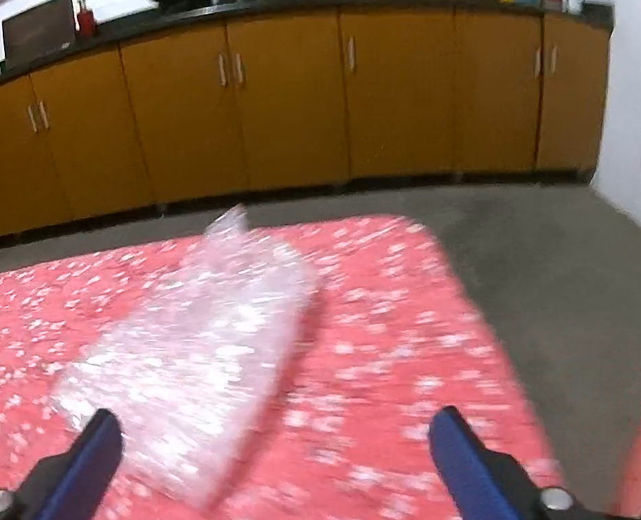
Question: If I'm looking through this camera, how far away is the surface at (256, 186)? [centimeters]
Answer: I'd say 156.1 cm.

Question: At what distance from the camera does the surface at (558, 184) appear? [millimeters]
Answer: Around 1678 mm.

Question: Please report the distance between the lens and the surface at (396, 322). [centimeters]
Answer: Estimated at 26.4 cm.

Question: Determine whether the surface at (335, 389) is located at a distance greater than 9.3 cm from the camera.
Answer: Yes.

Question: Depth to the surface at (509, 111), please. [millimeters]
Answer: I'd estimate 1460 mm.

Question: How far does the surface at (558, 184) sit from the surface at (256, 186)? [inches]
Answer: Close to 52.0 in.

